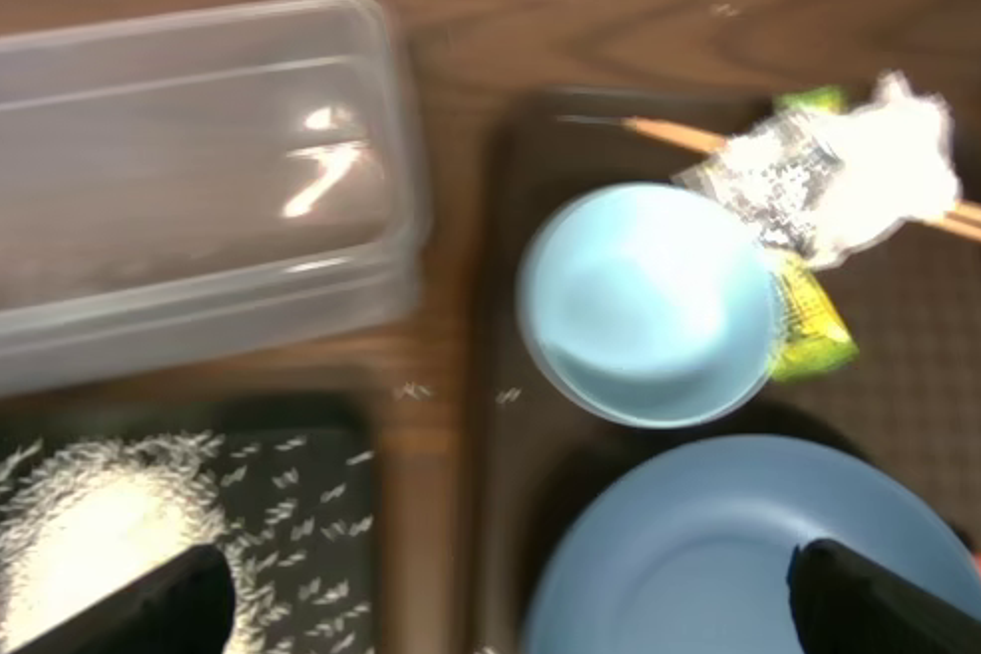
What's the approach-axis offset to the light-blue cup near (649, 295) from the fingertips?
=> Approximately 25.3 centimeters
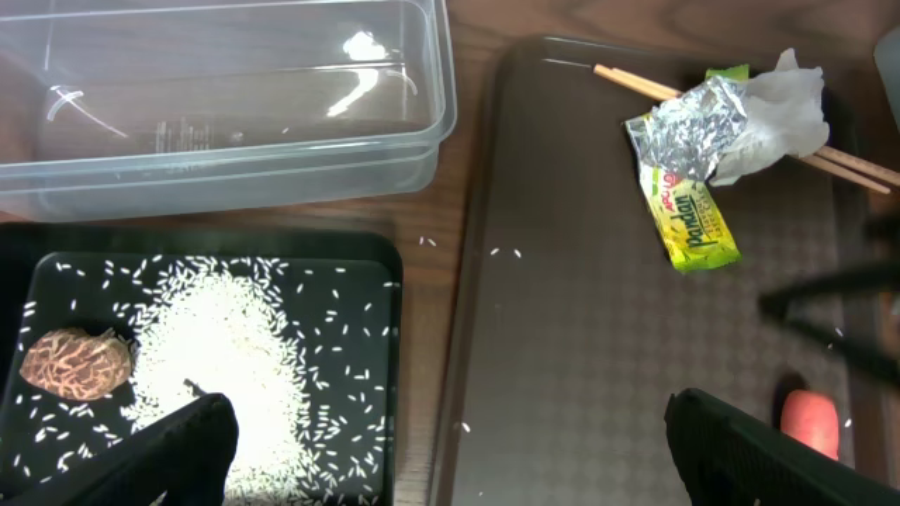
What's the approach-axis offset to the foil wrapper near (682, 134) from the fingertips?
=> Approximately 26.5 centimeters
